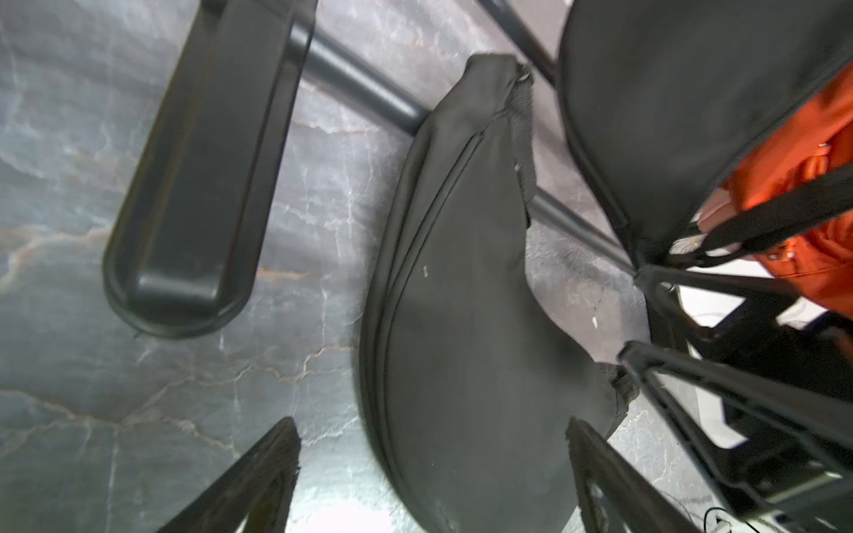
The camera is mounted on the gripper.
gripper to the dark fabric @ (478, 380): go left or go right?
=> To bring the tool in line with the dark fabric @ (478, 380), nudge it right.
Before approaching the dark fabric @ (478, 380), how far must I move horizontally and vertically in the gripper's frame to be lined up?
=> Aligning the claw with the dark fabric @ (478, 380) in the tool frame takes 1.0 inches to the right and 1.6 inches down.
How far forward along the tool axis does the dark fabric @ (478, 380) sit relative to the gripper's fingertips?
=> Along the gripper's pointing direction, the dark fabric @ (478, 380) lies ahead of the fingertips by 2.3 inches.
